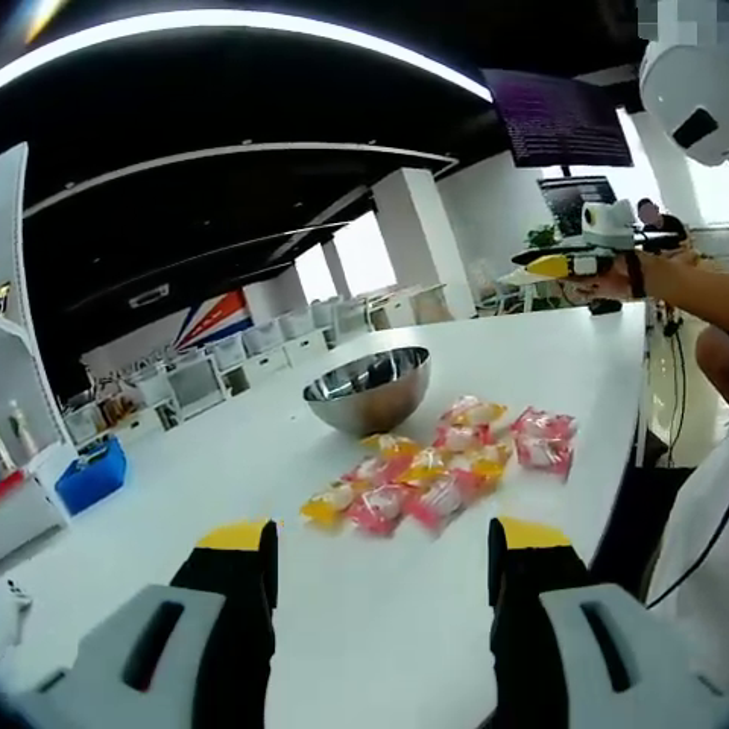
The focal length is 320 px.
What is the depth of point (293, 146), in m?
2.571
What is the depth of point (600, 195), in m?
0.814
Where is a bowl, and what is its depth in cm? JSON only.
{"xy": [366, 395], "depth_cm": 38.5}
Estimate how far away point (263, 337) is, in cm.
253.2
